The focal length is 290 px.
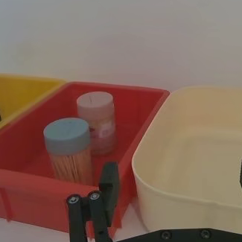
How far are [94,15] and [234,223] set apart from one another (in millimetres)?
416

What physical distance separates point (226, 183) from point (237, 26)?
0.234m

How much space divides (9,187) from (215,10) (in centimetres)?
35.7

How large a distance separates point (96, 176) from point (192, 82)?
0.227 meters

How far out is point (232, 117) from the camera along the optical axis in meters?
0.438

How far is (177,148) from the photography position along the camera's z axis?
1.399ft

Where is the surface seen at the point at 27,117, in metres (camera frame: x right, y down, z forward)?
(-0.123, -0.006, 0.417)

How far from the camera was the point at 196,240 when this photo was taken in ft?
0.358

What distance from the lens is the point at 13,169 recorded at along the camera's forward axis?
0.404 meters

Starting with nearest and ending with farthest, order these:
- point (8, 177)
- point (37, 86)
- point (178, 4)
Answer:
point (8, 177) < point (178, 4) < point (37, 86)

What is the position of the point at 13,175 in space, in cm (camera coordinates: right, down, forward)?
(-10.5, 5.3, 31.2)

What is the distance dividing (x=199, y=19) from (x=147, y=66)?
12.5 centimetres

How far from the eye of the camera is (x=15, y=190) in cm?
30.7

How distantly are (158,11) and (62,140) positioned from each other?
0.868 feet

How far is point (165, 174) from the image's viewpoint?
0.385 meters

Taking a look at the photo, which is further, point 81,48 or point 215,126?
point 81,48

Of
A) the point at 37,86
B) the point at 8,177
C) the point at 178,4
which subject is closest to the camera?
the point at 8,177

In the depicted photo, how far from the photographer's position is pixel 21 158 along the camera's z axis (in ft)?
1.364

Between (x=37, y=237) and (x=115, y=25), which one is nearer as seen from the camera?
(x=37, y=237)

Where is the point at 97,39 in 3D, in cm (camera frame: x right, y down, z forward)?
(-4.1, -14.8, 53.0)

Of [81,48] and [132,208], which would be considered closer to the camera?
[132,208]

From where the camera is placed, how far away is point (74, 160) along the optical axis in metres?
0.346

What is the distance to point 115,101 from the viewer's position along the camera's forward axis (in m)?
0.485
